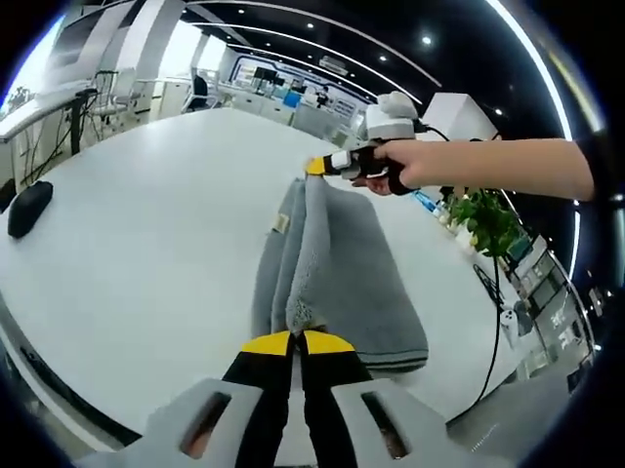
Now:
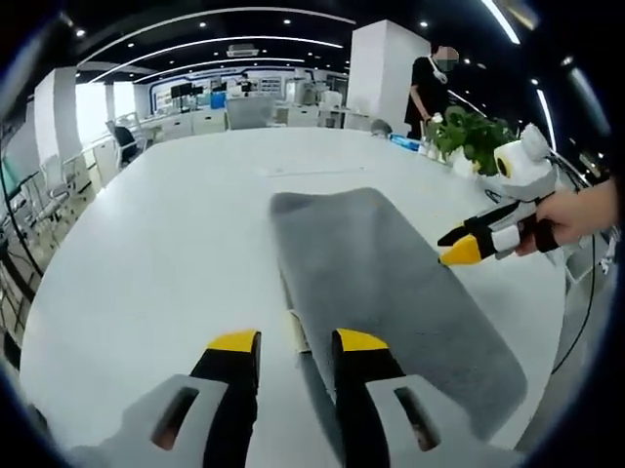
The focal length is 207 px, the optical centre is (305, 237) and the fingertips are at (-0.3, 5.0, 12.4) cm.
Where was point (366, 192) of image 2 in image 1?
[361, 197]
